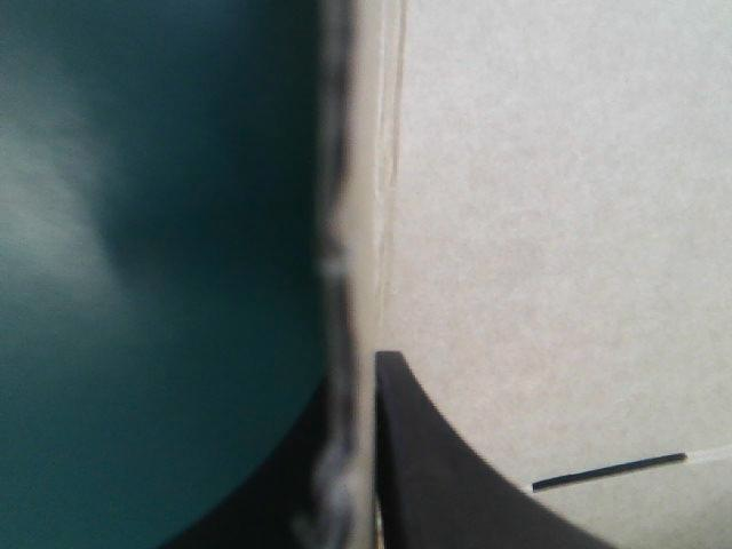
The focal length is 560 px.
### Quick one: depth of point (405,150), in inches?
Roughly 5.9 in from the viewpoint.

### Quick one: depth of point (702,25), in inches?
Roughly 6.1 in from the viewpoint.

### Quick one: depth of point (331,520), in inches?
Roughly 2.6 in from the viewpoint.

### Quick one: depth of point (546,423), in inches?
Roughly 7.5 in from the viewpoint.

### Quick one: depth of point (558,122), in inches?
Roughly 6.2 in from the viewpoint.

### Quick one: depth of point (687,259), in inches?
Roughly 7.1 in from the viewpoint.

